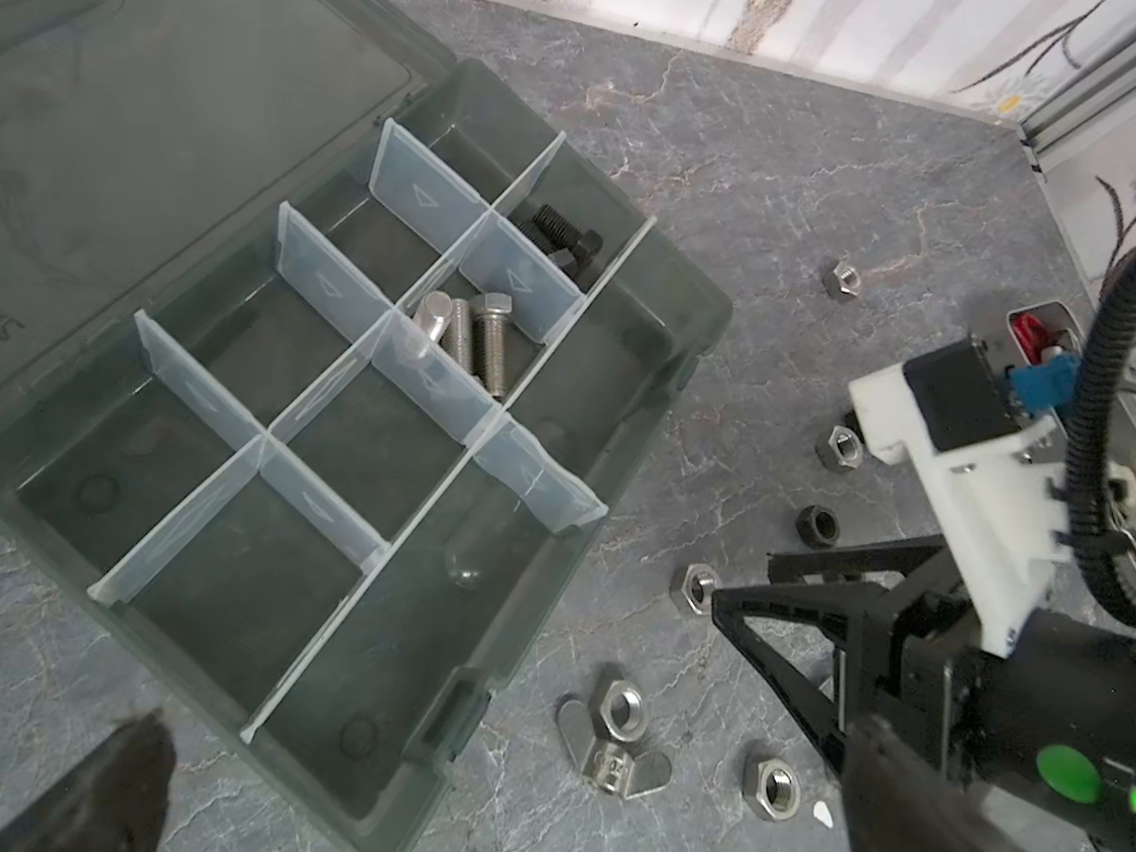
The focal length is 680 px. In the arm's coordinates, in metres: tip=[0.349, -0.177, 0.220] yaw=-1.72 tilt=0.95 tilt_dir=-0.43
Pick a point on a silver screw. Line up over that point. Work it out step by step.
Silver screw: pixel (493, 310)
Spot straight below the gripper: (309, 721)
Offset right in the picture ≈ 0.068 m
Offset up in the picture ≈ 0.175 m
Picture right, in the arm's axes = (cos(yaw), sin(yaw)) = (cos(-1.72), sin(-1.72)) = (-0.149, -0.989)
Picture up, in the arm's axes = (-sin(yaw), cos(yaw)) = (0.989, -0.149)
Move = offset right × picture right + offset up × picture up = 0.068 × (-0.149, -0.989) + 0.175 × (0.989, -0.149) = (0.163, -0.093) m
New position = tip + move = (0.349, -0.177) + (0.163, -0.093) = (0.512, -0.270) m
Length of the move = √(0.163² + (-0.093)²) = 0.188 m
Lined up to begin with (within 0.02 m)? 0.188 ≥ 0.02, so no
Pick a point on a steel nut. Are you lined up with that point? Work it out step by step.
Steel nut: pixel (688, 596)
Spot straight below the gripper: (309, 721)
Offset right in the picture ≈ 0.178 m
Offset up in the picture ≈ 0.051 m
Picture right, in the arm's axes = (cos(yaw), sin(yaw)) = (cos(-1.72), sin(-1.72)) = (-0.149, -0.989)
Picture up, in the arm's axes = (-sin(yaw), cos(yaw)) = (0.989, -0.149)
Move = offset right × picture right + offset up × picture up = 0.178 × (-0.149, -0.989) + 0.051 × (0.989, -0.149) = (0.024, -0.184) m
New position = tip + move = (0.349, -0.177) + (0.024, -0.184) = (0.373, -0.361) m
Length of the move = √(0.024² + (-0.184)²) = 0.186 m
Lined up (within 0.02 m)? 0.186 ≥ 0.02, so no
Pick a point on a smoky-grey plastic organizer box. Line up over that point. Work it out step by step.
Smoky-grey plastic organizer box: pixel (103, 176)
Spot straight below the gripper: (309, 721)
Offset right in the picture ≈ -0.121 m
Offset up in the picture ≈ 0.218 m
Picture right, in the arm's axes = (cos(yaw), sin(yaw)) = (cos(-1.72), sin(-1.72)) = (-0.149, -0.989)
Picture up, in the arm's axes = (-sin(yaw), cos(yaw)) = (0.989, -0.149)
Move = offset right × picture right + offset up × picture up = -0.121 × (-0.149, -0.989) + 0.218 × (0.989, -0.149) = (0.234, 0.087) m
New position = tip + move = (0.349, -0.177) + (0.234, 0.087) = (0.583, -0.090) m
Length of the move = √(0.234² + 0.087²) = 0.250 m
Lined up to begin with (within 0.02 m)? 0.250 ≥ 0.02, so no
